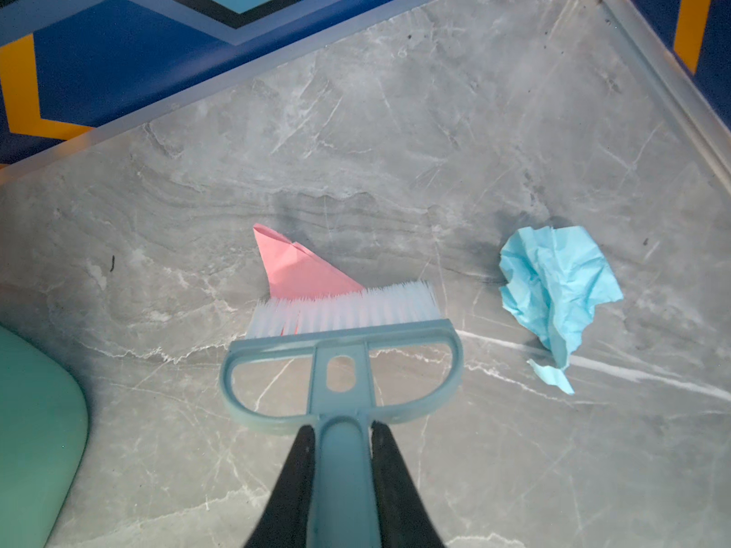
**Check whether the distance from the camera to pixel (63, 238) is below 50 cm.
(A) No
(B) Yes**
B

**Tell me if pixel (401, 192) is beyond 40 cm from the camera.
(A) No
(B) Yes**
A

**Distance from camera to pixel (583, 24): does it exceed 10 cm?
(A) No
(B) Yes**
B

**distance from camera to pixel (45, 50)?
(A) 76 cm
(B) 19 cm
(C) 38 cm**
B

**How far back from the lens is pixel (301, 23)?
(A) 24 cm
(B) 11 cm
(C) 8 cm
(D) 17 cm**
A

